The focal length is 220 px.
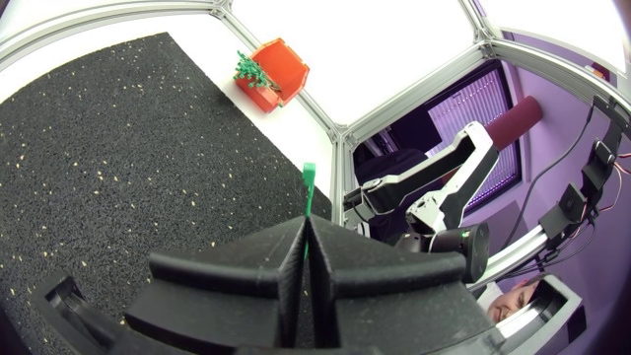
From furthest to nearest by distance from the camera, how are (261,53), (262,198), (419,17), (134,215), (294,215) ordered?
(419,17), (261,53), (294,215), (262,198), (134,215)

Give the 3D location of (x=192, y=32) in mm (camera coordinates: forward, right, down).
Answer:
(474, -305, -347)

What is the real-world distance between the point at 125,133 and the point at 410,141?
2066mm

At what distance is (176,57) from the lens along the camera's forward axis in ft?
1.200

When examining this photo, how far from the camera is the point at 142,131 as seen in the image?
246 millimetres

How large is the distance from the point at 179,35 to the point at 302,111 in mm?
472

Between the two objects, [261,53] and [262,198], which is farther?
[261,53]

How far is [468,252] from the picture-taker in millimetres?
195

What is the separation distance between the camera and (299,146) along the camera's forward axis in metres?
0.609

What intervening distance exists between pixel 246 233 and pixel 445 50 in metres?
0.850

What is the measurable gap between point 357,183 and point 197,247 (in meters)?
0.604

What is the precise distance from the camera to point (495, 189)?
8.222 ft

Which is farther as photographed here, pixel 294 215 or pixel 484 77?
pixel 484 77

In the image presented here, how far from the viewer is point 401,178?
1.528 ft

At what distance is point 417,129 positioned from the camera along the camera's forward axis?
1836 mm

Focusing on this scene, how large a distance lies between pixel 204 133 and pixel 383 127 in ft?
2.189

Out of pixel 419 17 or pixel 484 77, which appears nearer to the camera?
pixel 419 17

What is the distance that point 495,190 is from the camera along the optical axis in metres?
2.503

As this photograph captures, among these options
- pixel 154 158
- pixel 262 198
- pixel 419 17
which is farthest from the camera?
pixel 419 17

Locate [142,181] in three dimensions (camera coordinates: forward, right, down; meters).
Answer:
(0.218, -0.198, 0.025)

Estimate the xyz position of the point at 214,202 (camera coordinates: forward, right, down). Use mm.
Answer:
(295, -130, 59)

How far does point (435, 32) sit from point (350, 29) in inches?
12.36

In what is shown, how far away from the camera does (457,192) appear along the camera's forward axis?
0.275 meters
